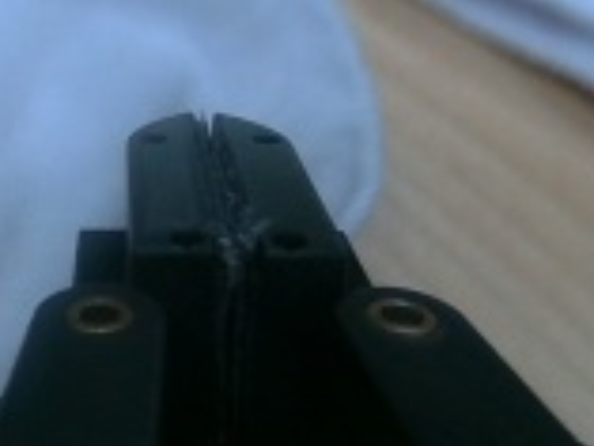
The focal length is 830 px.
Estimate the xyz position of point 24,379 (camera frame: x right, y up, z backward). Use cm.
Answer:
(-2.1, -1.2, -6.2)

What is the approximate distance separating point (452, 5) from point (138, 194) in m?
0.092

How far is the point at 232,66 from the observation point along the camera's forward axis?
11.8cm

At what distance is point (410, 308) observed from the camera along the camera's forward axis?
7.8 cm

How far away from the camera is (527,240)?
149 millimetres

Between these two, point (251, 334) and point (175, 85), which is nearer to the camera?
point (251, 334)

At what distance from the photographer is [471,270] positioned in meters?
0.144

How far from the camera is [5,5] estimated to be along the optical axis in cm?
11.8

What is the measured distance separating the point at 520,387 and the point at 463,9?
10.3 cm

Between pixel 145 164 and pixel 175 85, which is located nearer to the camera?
pixel 145 164

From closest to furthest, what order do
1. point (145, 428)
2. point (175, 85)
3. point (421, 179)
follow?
point (145, 428)
point (175, 85)
point (421, 179)

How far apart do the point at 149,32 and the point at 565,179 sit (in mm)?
79

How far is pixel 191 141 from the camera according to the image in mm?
97

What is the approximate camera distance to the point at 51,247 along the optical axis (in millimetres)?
105

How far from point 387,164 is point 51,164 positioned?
6.1 centimetres

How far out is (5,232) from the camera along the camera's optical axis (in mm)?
105

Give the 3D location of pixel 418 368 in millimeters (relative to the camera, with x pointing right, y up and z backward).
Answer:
(9, -11, -69)

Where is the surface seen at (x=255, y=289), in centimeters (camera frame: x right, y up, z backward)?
(-0.4, -0.6, -7.8)

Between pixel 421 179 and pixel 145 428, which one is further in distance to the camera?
pixel 421 179

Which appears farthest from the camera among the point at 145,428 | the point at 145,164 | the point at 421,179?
the point at 421,179

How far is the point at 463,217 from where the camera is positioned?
0.147 m
